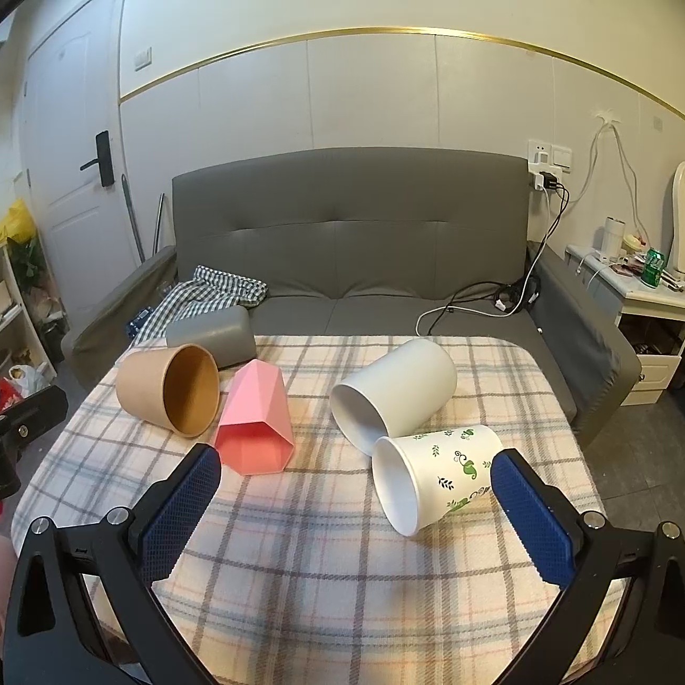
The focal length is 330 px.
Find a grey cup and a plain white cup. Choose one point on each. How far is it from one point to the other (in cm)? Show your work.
Grey cup: pixel (213, 335), depth ~ 34.0 cm
Plain white cup: pixel (394, 393), depth ~ 24.4 cm
Offset across the image ~ 19.7 cm
Depth offset = 34.0 - 24.4 = 9.6 cm
Straight-line distance = sqrt(offset across the image**2 + depth offset**2) = sqrt(19.7**2 + 9.6**2) = 21.9 cm
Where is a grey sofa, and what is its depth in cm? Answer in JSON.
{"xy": [358, 237], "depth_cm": 90.4}
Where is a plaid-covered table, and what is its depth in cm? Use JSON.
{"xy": [315, 559], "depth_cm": 19.5}
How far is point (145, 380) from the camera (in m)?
0.251
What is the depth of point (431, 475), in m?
0.183
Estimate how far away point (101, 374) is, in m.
0.707
